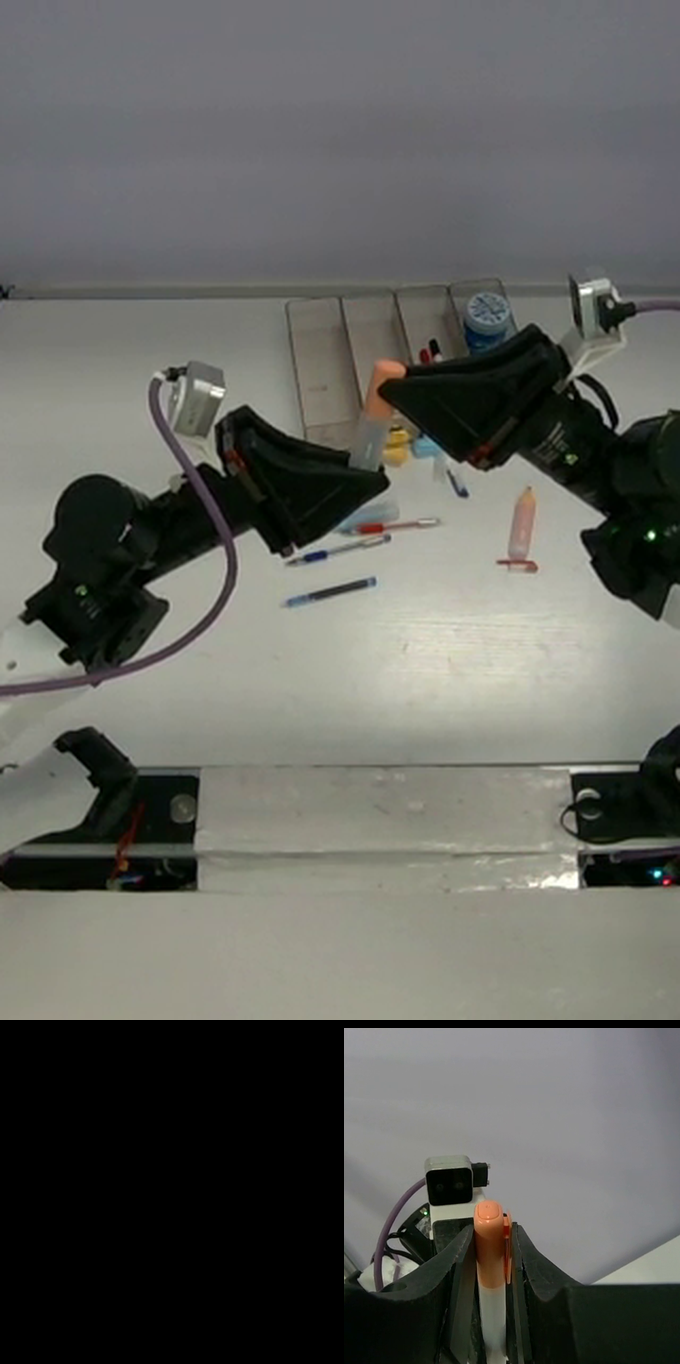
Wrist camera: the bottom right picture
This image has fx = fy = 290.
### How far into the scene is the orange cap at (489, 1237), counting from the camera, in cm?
13.5 centimetres

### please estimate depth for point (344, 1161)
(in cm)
69.6 centimetres

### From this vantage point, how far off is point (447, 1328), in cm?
7.9 centimetres

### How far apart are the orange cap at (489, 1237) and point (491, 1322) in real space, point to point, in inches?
2.4 inches

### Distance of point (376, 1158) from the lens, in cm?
69.6 centimetres

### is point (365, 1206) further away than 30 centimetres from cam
yes

